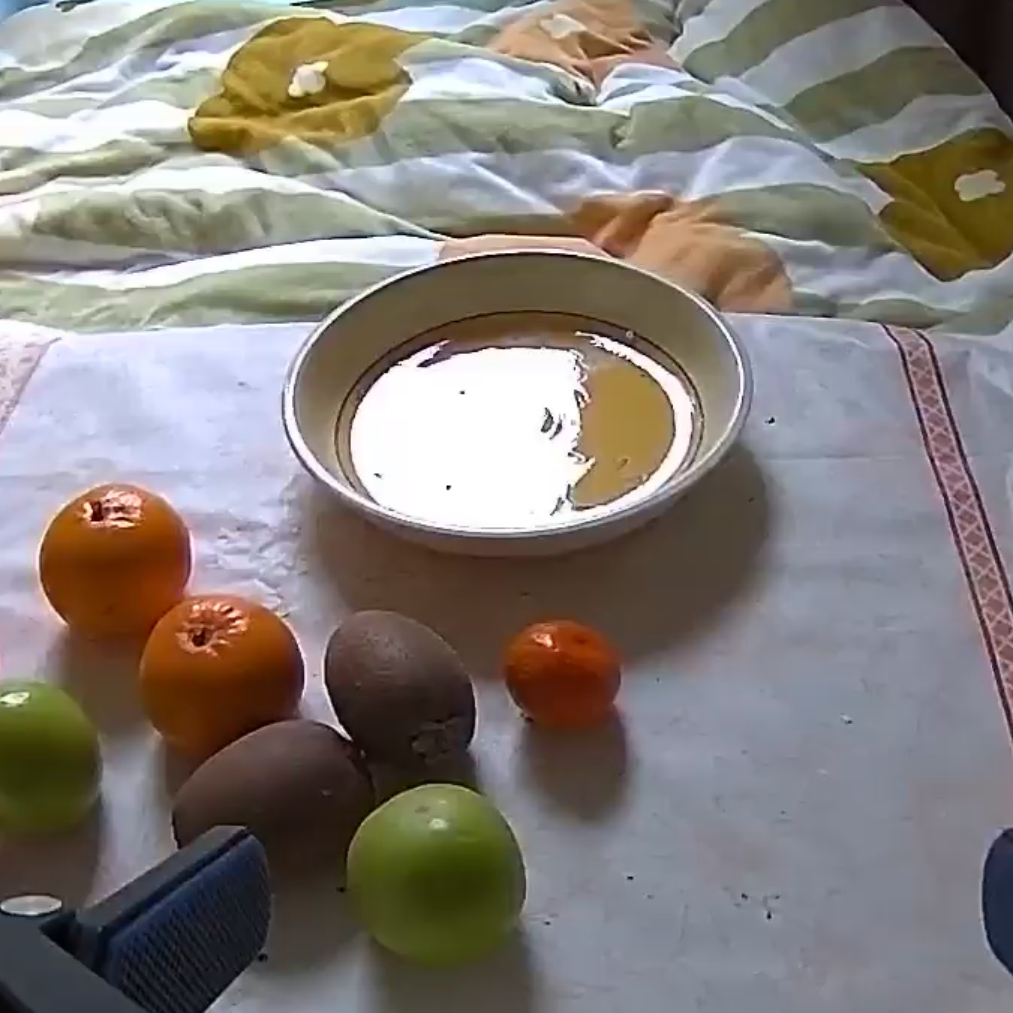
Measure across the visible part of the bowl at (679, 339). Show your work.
Real size ≈ 19.5 cm
Edge pixels: (285, 422), (748, 383)
Apparent size = √((748 − 285)² + (422 − 383)²) = 465 px
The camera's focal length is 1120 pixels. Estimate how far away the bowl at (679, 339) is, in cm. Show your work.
Depth = focal length × real size / apparent size = 1120 × 19.5 / 465 = 47.0 cm
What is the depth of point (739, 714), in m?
0.39
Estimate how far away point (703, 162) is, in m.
0.96
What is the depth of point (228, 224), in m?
0.94
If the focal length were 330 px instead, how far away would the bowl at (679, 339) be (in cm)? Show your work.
Depth = focal length × real size / apparent size = 330 × 19.5 / 465 = 13.8 cm
